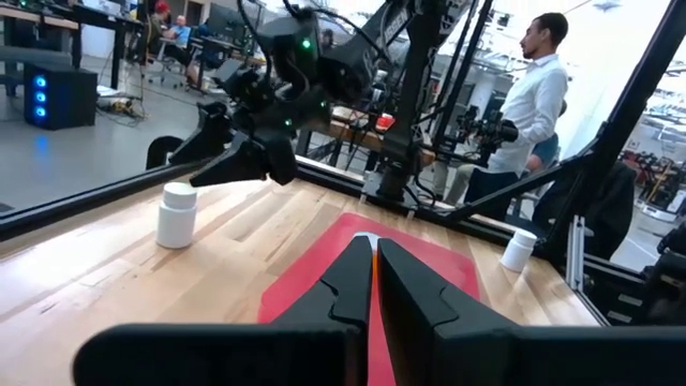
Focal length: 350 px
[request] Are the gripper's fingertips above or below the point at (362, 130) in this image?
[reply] Below.
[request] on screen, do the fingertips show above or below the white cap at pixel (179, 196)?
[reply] Below.
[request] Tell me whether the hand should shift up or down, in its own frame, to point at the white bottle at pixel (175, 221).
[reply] Down.
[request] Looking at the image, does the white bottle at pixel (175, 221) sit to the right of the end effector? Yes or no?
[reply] No.
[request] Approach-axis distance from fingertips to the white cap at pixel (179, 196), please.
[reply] 27.0cm.
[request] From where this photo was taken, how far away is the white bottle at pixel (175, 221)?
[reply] 39.9cm.
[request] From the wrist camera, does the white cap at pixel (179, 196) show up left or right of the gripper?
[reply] Left.
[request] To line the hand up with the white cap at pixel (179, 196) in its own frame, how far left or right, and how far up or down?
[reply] 19.9cm left, 7.8cm down.
